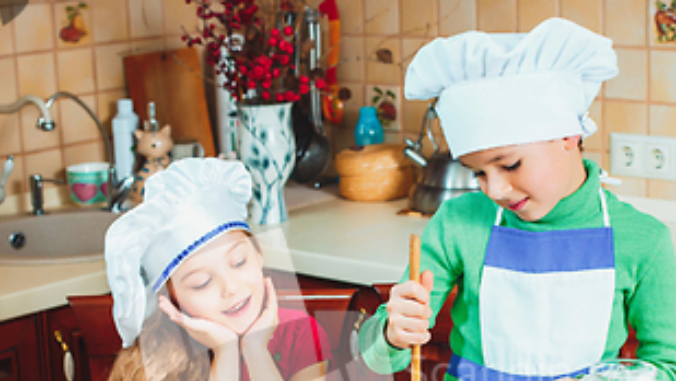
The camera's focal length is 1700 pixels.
End to end, the white chef hat at x=513, y=84 spans about 0.3 m.
The depth at the wooden spoon at x=416, y=351 is 2.3 m.
